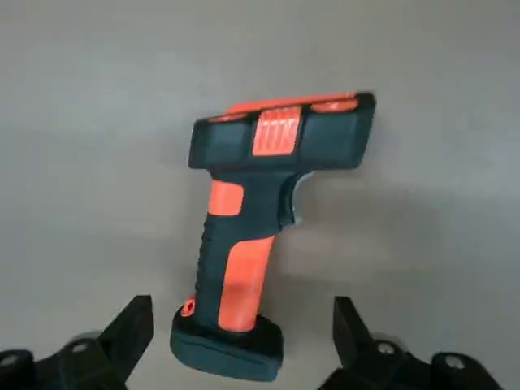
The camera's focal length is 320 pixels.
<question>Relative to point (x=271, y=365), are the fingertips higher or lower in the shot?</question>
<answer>Higher</answer>
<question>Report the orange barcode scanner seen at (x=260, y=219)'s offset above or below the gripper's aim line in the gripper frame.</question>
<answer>4 cm up</answer>
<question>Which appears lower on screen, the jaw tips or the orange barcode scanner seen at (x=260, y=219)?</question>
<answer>The jaw tips</answer>
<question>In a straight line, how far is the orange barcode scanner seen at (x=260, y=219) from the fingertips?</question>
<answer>Around 4 cm</answer>
